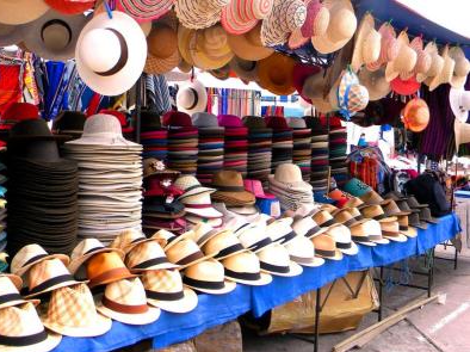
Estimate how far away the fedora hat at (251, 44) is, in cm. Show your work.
Edges: (228, 34), (274, 52)
Actual size: about 36.5 cm
Apparent size = sqrt((274 - 228)^2 + (52 - 34)^2) = 49 px
Focal length: about 540 px
Depth = focal length * actual size / apparent size = 540 * 36.5 / 49 = 402.2 cm
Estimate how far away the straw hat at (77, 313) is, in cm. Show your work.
Edges: (42, 320), (112, 320)
Actual size: about 28.2 cm
Apparent size = 112 - 42 = 70 px
Depth = focal length * actual size / apparent size = 540 * 28.2 / 70 = 217.5 cm
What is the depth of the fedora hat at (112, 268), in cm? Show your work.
Edges: (88, 282), (130, 270)
Actual size: about 19.4 cm
Apparent size = sqrt((130 - 88)^2 + (282 - 270)^2) = 44 px
Depth = focal length * actual size / apparent size = 540 * 19.4 / 44 = 238.1 cm
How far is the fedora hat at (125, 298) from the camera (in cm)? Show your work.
Edges: (98, 310), (161, 311)
Actual size: about 27.5 cm
Apparent size = sqrt((161 - 98)^2 + (311 - 310)^2) = 63 px
Depth = focal length * actual size / apparent size = 540 * 27.5 / 63 = 235.7 cm
